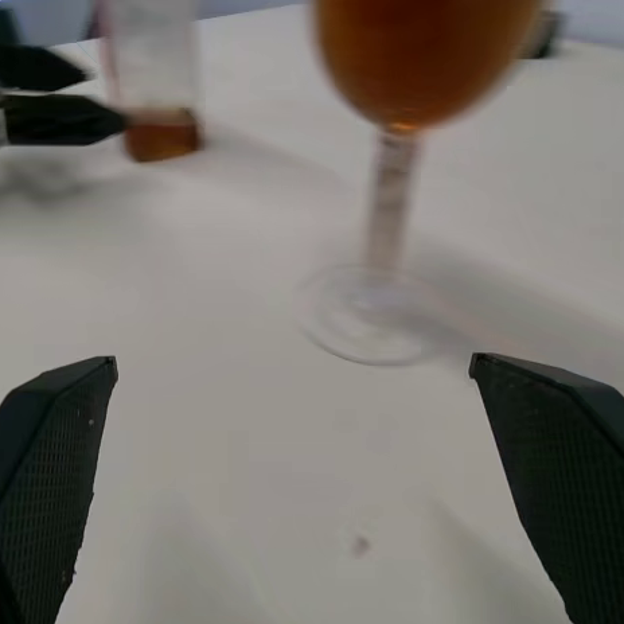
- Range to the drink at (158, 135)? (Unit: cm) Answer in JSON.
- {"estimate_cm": 36.0}
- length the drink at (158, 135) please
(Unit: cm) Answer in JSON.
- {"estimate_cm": 5.2}
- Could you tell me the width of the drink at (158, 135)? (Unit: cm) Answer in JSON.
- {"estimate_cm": 3.2}
